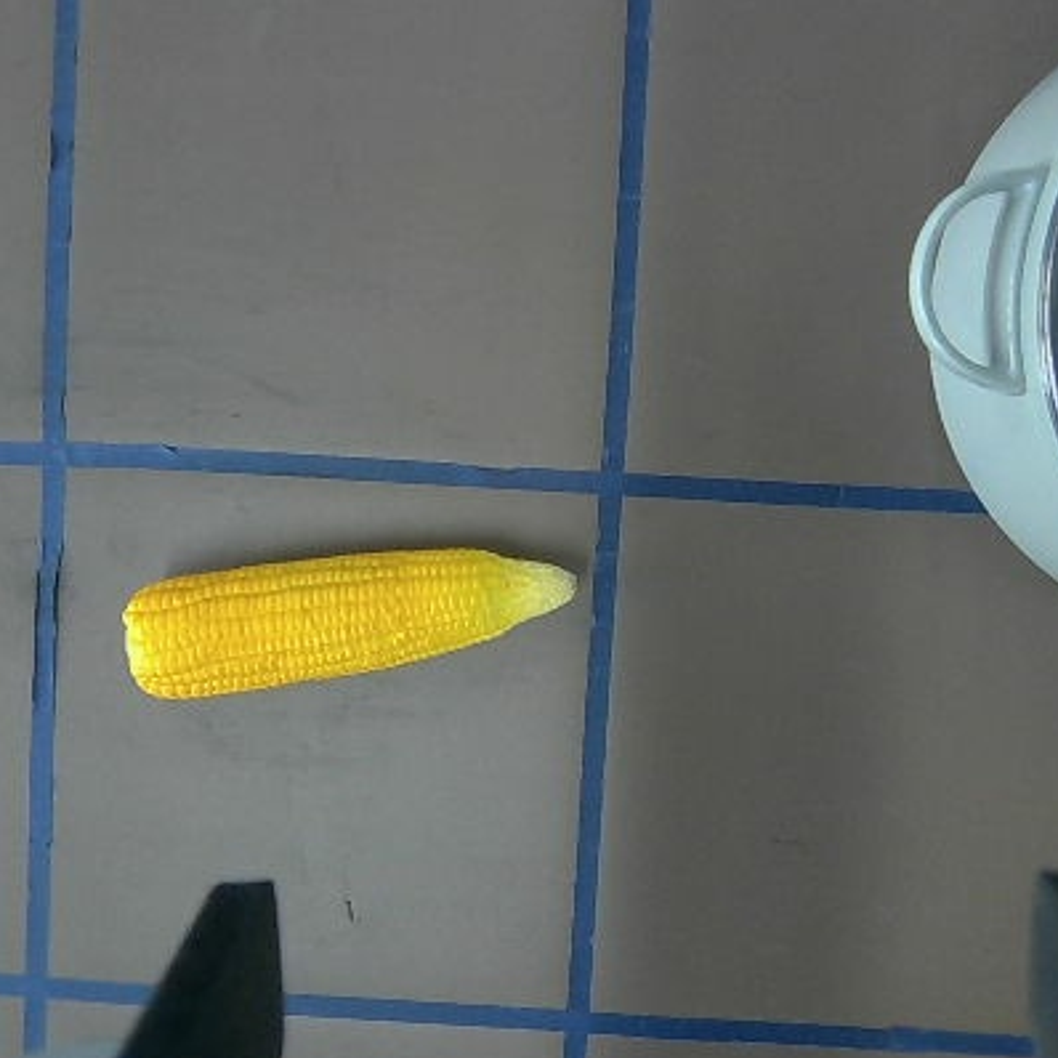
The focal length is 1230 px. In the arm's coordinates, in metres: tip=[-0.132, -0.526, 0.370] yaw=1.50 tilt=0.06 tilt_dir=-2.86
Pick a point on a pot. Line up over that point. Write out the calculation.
Pot: pixel (1022, 501)
Where the gripper would land: (597, 557)
Offset right in the image ≈ 0.145 m
Offset up in the image ≈ 0.031 m
Image right, in the arm's axes = (cos(yaw), sin(yaw)) = (cos(1.50), sin(1.50)) = (0.071, 0.997)
Image up, in the arm's axes = (-sin(yaw), cos(yaw)) = (-0.997, 0.071)
Move = offset right × image right + offset up × image up = 0.145 × (0.071, 0.997) + 0.031 × (-0.997, 0.071) = (-0.021, 0.147) m
Goal = tip + move = (-0.132, -0.526) + (-0.021, 0.147) = (-0.153, -0.379) m
Length of the move = √((-0.021)² + 0.147²) = 0.148 m
Lined up to begin with (within 0.02 m)? 0.148 ≥ 0.02, so no
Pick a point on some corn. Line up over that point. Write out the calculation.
Corn: pixel (344, 623)
Where the gripper would land: (597, 557)
Offset right in the image ≈ -0.102 m
Offset up in the image ≈ -0.020 m
Image right, in the arm's axes = (cos(yaw), sin(yaw)) = (cos(1.50), sin(1.50)) = (0.071, 0.997)
Image up, in the arm's axes = (-sin(yaw), cos(yaw)) = (-0.997, 0.071)
Move = offset right × image right + offset up × image up = -0.102 × (0.071, 0.997) + (-0.020) × (-0.997, 0.071) = (0.013, -0.103) m
Goal = tip + move = (-0.132, -0.526) + (0.013, -0.103) = (-0.119, -0.629) m
Length of the move = √(0.013² + (-0.103)²) = 0.104 m
Lined up to begin with (within 0.02 m)? 0.104 ≥ 0.02, so no
